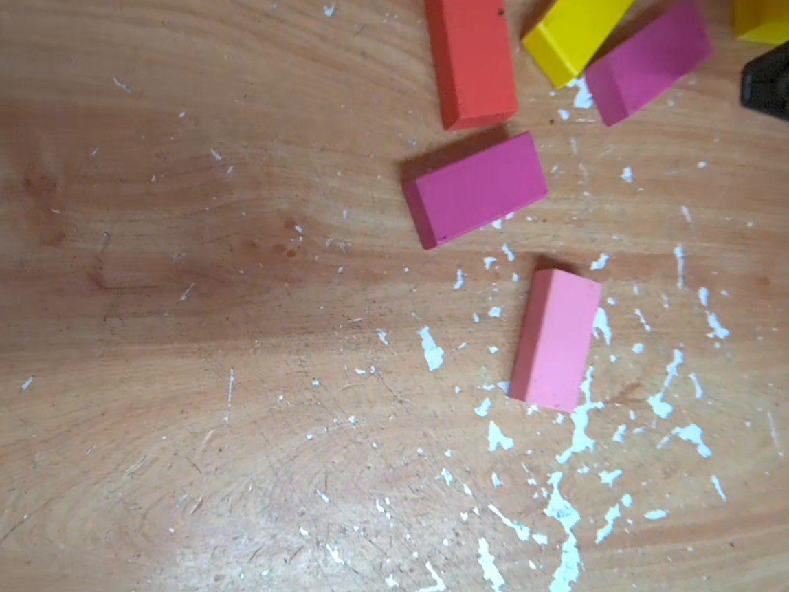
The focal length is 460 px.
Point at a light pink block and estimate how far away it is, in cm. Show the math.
Pixel: (551, 346)
Edge pixels: (522, 332), (588, 346)
Size in pixels = √((588 − 522)² + (346 − 332)²) = 67 px
Real size ≈ 3.2 cm
Depth = focal length × real size ÷ size in pixels = 460 × 3.2 ÷ 67 = 22.0 cm
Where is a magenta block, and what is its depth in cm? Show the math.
Pixel: (487, 185)
Edge pixels: (413, 218), (540, 164)
Size in pixels = √((540 − 413)² + (218 − 164)²) = 138 px
Real size ≈ 6.2 cm
Depth = focal length × real size ÷ size in pixels = 460 × 6.2 ÷ 138 = 20.7 cm
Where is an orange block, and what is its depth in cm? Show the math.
Pixel: (478, 20)
Edge pixels: (432, 48), (509, 37)
Size in pixels = √((509 − 432)² + (48 − 37)²) = 78 px
Real size ≈ 3.3 cm
Depth = focal length × real size ÷ size in pixels = 460 × 3.3 ÷ 78 = 19.5 cm
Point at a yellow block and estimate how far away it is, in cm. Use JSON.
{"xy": [583, 17], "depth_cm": 20.6}
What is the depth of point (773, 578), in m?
0.288
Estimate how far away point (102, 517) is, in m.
0.184
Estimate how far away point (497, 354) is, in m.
0.225
